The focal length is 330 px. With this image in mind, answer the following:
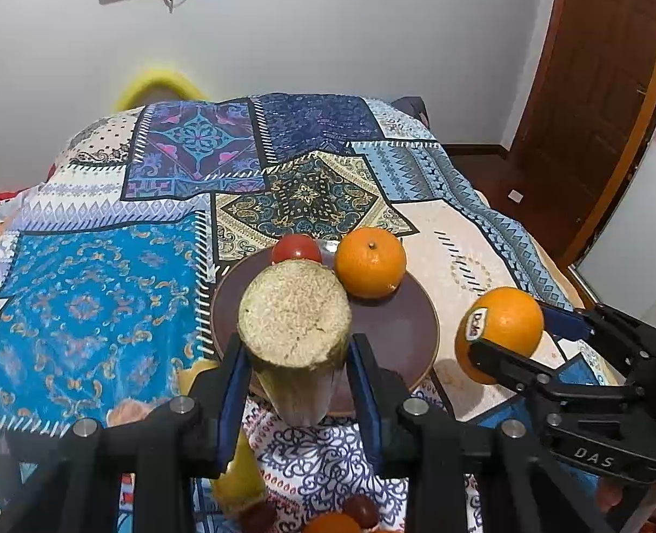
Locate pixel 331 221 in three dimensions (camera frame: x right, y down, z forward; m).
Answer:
(0.004, -0.055, 0.402)

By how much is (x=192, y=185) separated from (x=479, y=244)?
15.02 inches

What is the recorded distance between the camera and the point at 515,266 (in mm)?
371

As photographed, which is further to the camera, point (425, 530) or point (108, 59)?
point (108, 59)

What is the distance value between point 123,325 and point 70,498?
9.51 inches

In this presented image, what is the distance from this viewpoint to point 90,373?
0.685 feet

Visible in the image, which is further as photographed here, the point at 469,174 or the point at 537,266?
the point at 469,174

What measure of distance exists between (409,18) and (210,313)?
1.516 m

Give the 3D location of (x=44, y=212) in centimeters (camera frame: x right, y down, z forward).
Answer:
(-35.7, -6.7, 30.3)

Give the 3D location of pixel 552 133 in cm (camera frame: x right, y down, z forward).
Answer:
(138.5, -78.8, 156.4)

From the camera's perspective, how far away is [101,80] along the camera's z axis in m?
0.856

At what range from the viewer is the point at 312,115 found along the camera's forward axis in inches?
20.82

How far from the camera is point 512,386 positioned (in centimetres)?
13.8

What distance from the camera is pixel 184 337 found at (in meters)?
0.249

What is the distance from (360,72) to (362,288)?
4.358 ft

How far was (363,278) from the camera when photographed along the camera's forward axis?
0.282 metres

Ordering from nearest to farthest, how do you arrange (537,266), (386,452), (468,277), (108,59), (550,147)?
(386,452), (468,277), (537,266), (108,59), (550,147)

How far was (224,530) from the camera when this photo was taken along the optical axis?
159mm

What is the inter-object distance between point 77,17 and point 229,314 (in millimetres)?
1226

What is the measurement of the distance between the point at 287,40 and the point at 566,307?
125.7 cm

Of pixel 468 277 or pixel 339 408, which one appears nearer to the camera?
pixel 339 408

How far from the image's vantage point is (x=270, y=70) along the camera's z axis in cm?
113.4

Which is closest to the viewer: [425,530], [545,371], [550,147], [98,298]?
[425,530]
